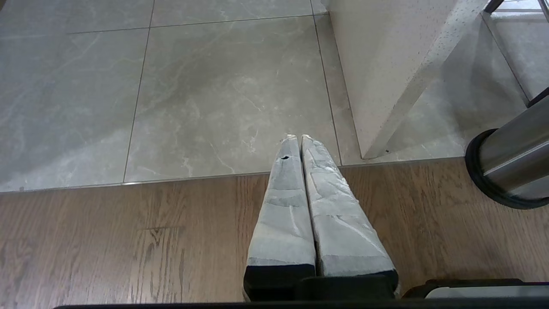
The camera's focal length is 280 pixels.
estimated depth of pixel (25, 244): 70.5 centimeters
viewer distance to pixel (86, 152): 80.8 centimeters
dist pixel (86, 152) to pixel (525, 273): 118.3 centimeters
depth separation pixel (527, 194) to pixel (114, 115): 18.8 centimeters
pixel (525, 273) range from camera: 65.5 centimeters
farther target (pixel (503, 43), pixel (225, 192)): pixel (503, 43)
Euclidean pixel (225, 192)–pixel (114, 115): 44.4 centimeters
